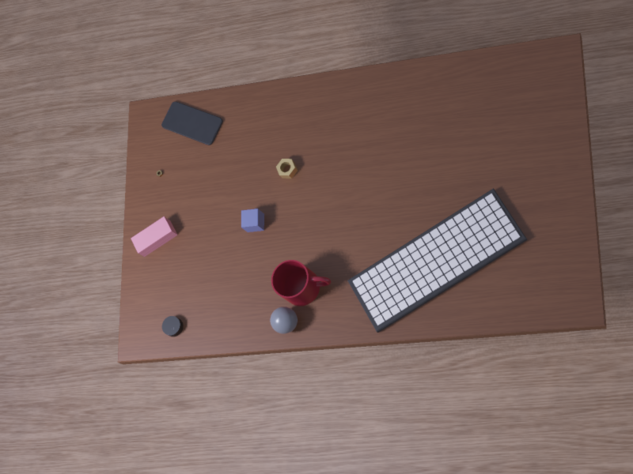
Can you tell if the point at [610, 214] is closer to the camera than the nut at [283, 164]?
no

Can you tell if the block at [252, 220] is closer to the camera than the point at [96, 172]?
yes

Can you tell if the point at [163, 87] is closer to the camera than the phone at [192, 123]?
no

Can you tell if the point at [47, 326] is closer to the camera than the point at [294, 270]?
no

